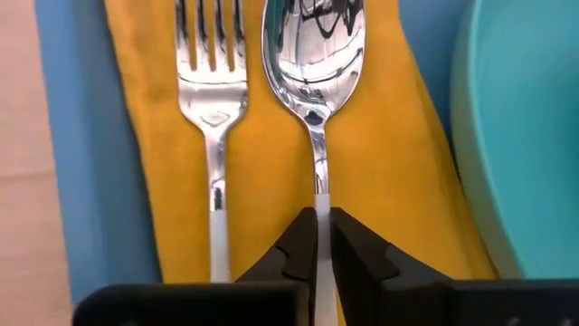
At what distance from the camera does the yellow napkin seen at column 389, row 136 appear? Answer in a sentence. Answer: The depth of the yellow napkin seen at column 389, row 136 is 119mm.
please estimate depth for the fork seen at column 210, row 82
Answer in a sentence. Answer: The picture puts the fork seen at column 210, row 82 at a depth of 111mm.
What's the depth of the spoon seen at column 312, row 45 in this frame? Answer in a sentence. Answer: The camera depth at the spoon seen at column 312, row 45 is 114mm.
